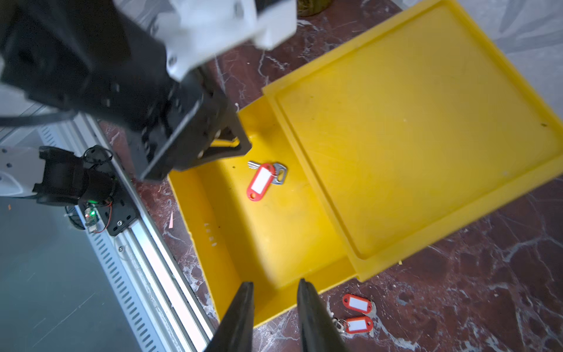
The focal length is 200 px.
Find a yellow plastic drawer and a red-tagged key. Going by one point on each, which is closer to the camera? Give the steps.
Yellow plastic drawer: pixel (411, 133), depth ≈ 17.6 cm
Red-tagged key: pixel (264, 175), depth ≈ 25.4 cm
Compare the depths: 17.6 < 25.4
Answer: yellow plastic drawer
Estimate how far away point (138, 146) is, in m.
0.129
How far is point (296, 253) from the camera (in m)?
0.242
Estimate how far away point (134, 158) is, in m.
0.129
